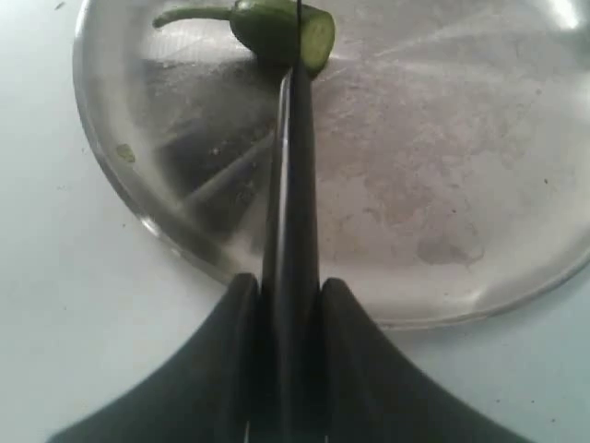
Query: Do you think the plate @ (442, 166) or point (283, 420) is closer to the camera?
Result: point (283, 420)
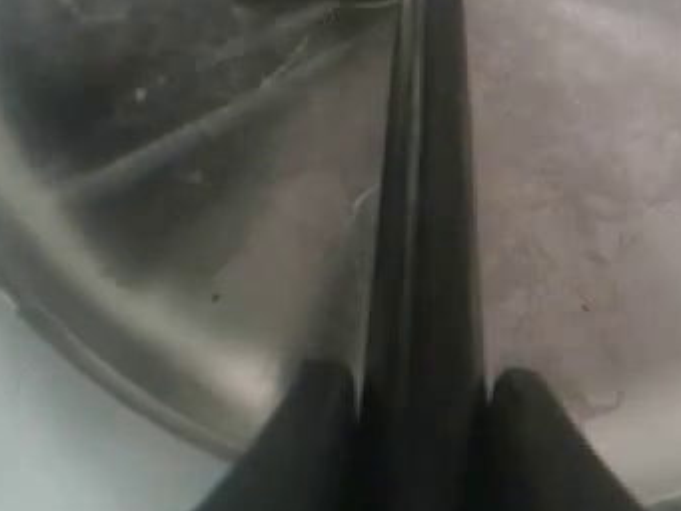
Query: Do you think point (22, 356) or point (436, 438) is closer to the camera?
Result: point (436, 438)
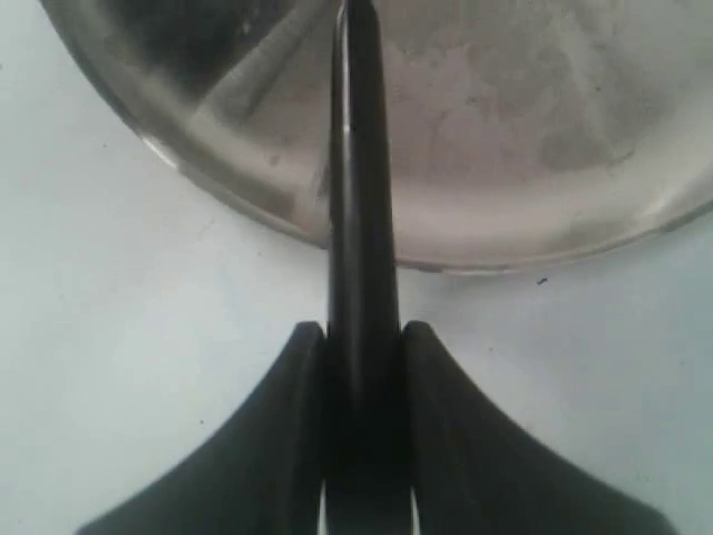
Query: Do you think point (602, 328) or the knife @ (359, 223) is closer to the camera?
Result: the knife @ (359, 223)
